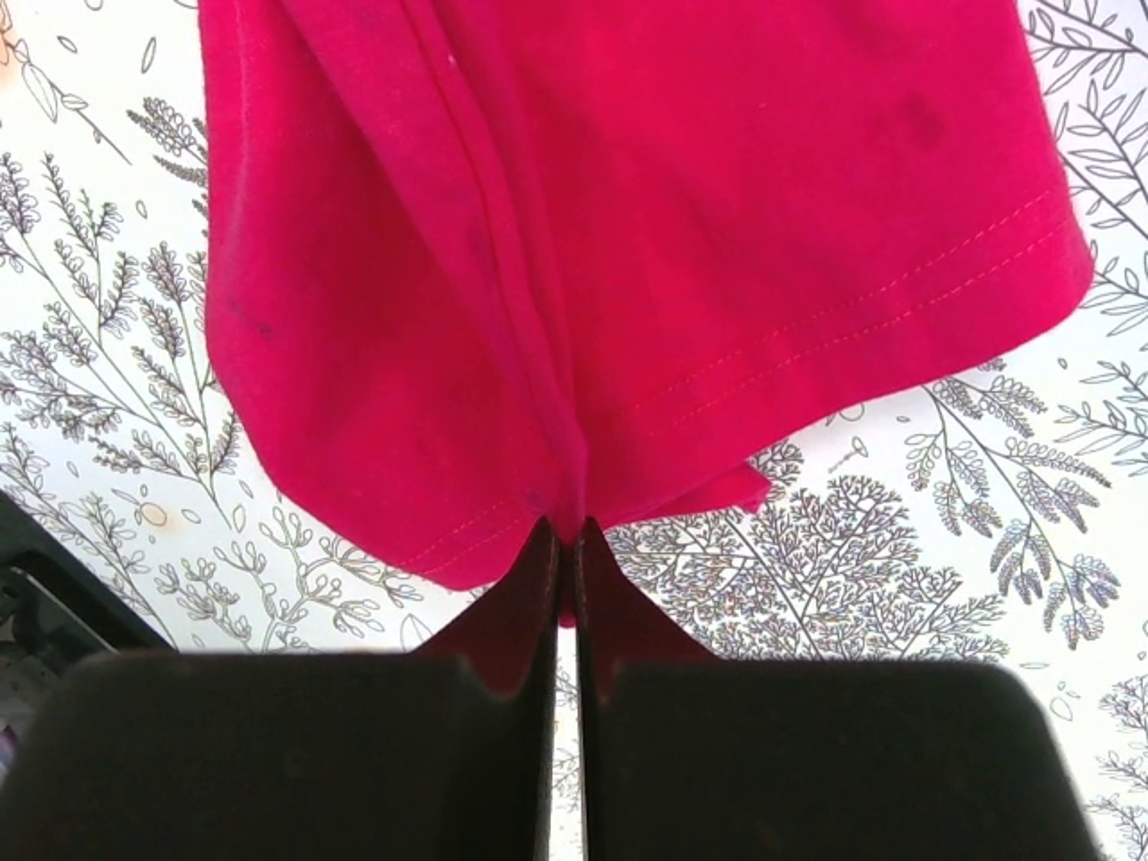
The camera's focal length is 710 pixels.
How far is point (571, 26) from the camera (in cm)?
13.4
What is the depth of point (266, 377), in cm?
16.7
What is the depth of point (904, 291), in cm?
14.8
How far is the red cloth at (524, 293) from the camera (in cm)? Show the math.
Real size ≈ 19.1 cm
Edges: (208, 293), (1082, 293)
Size in pixels = 1082 - 208 = 874 px
Depth = focal length × real size / size in pixels = 710 × 19.1 / 874 = 15.5 cm
